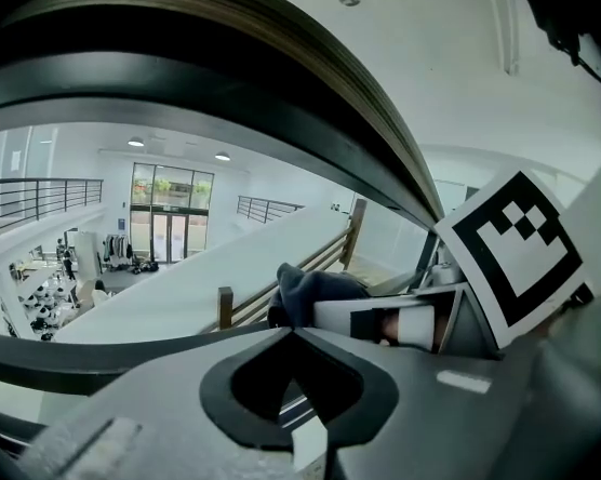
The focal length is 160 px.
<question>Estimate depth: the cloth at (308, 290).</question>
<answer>about 0.15 metres</answer>
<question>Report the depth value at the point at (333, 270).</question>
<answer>about 2.63 metres</answer>
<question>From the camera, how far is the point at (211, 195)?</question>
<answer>about 6.53 metres</answer>
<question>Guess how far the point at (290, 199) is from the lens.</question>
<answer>about 4.36 metres</answer>
